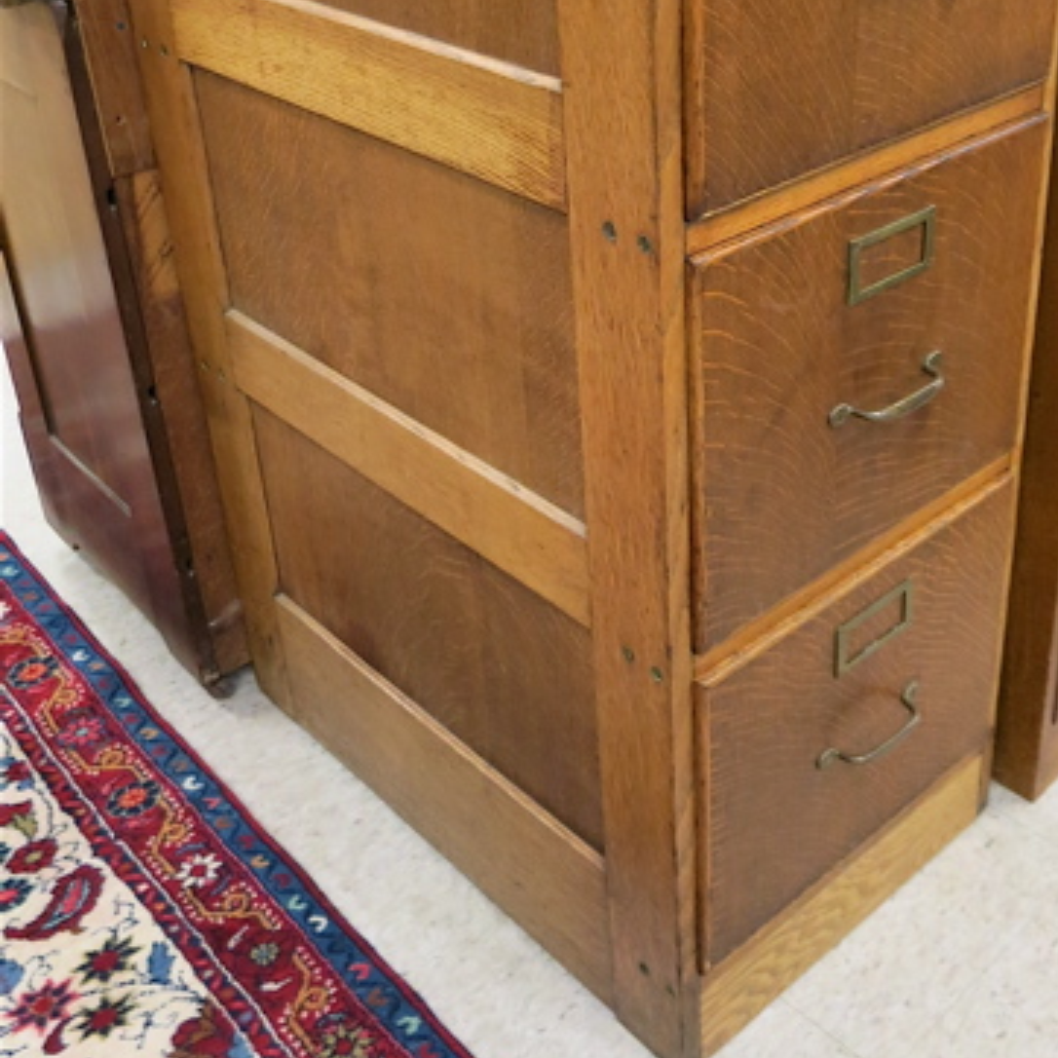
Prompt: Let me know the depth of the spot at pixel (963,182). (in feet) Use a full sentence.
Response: The spot at pixel (963,182) has a depth from the camera of 4ft.

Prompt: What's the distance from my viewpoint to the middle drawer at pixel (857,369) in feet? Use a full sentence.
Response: Relative to the camera, the middle drawer at pixel (857,369) sits at a depth of 4ft.

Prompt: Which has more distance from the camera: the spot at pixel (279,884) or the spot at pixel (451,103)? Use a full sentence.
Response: Of the spot at pixel (451,103) and the spot at pixel (279,884), the one with the larger depth is the spot at pixel (279,884).

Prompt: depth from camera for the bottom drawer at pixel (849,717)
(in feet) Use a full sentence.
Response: By my estimate, the bottom drawer at pixel (849,717) is 4ft from the camera.

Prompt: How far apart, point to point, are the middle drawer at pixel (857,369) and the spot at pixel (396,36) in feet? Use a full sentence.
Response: distance from the middle drawer at pixel (857,369) to the spot at pixel (396,36) is roughly 1ft

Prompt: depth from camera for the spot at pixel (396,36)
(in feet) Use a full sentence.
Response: In this image, the depth of the spot at pixel (396,36) is roughly 4ft.

